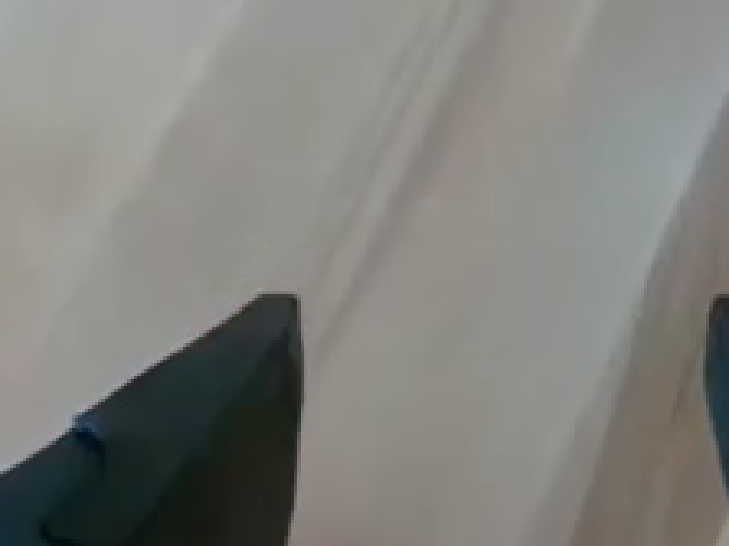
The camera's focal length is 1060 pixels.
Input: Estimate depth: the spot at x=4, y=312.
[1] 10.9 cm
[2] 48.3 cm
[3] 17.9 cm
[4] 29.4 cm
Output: 4
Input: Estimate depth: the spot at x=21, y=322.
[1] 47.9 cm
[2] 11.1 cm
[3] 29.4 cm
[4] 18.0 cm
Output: 3
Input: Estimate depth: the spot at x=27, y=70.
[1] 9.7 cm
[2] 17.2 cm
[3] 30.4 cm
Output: 3
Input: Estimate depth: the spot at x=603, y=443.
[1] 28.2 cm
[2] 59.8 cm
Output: 1
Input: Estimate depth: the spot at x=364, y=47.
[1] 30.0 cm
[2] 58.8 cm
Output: 1
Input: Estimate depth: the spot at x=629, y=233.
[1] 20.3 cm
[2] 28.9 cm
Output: 2
